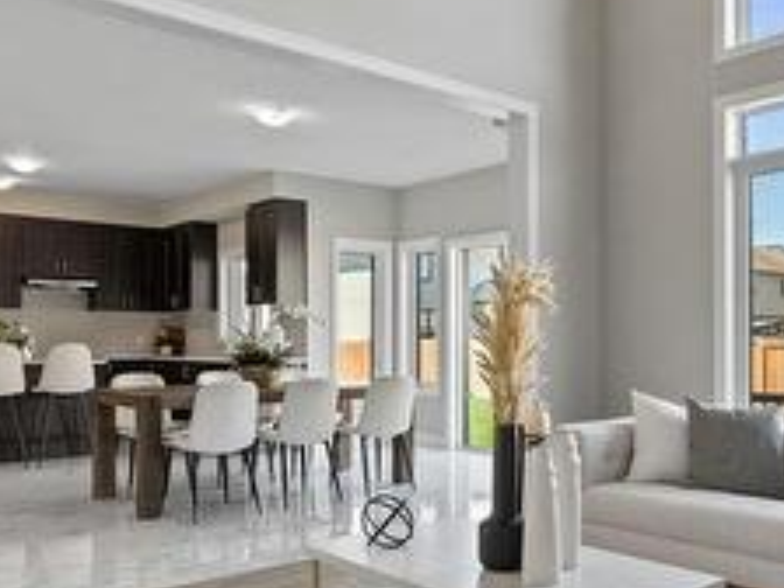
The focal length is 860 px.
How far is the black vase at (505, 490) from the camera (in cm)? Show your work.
Edge pixels: (504, 423), (499, 574)
Real size ≈ 40.7 cm
Size in the image = √((504 - 499)² + (574 - 423)²) = 151 px
Distance from the camera = focal length × real size / size in the image = 860 × 40.7 / 151 = 231.8 cm
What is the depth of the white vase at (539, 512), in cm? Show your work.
Edge pixels: (542, 440), (541, 585)
Real size ≈ 37.1 cm
Size in the image = √((542 - 541)² + (585 - 440)²) = 145 px
Distance from the camera = focal length × real size / size in the image = 860 × 37.1 / 145 = 220.0 cm
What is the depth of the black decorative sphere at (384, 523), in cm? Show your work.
Edge pixels: (387, 489), (387, 550)
Real size ≈ 18.8 cm
Size in the image = 550 - 489 = 61 px
Distance from the camera = focal length × real size / size in the image = 860 × 18.8 / 61 = 265.0 cm
